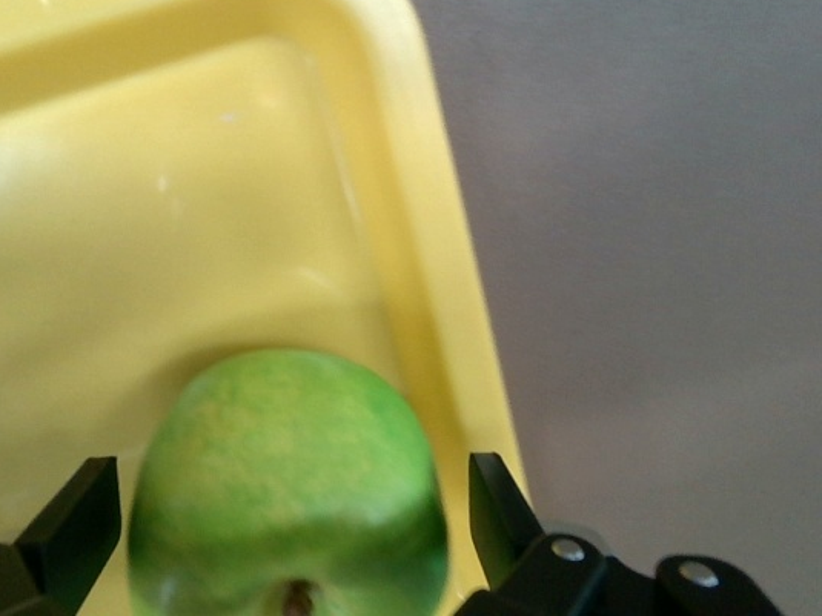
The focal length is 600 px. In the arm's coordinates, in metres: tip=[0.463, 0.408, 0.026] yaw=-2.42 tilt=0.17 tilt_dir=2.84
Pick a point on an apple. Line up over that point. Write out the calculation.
Apple: at (288, 483)
Going straight down, the gripper lands at: (294, 466)
Gap right in the image ≈ -0.002 m
Gap up in the image ≈ 0.023 m (as if seen from straight overhead; perspective puts the point's pixel below the landing spot)
Image right, in the arm's axes = (cos(yaw), sin(yaw)) = (cos(-2.42), sin(-2.42)) = (-0.751, -0.661)
Image up, in the arm's axes = (-sin(yaw), cos(yaw)) = (0.661, -0.751)
Move = gap right · image right + gap up · image up = -0.002 · (-0.751, -0.661) + 0.023 · (0.661, -0.751) = (0.017, -0.016) m
Target = tip + move = (0.463, 0.408) + (0.017, -0.016) = (0.480, 0.392) m
Length of the move = √(0.017² + (-0.016)²) = 0.023 m
Lined up before the move (within 0.02 m)? 0.023 ≥ 0.02, so no
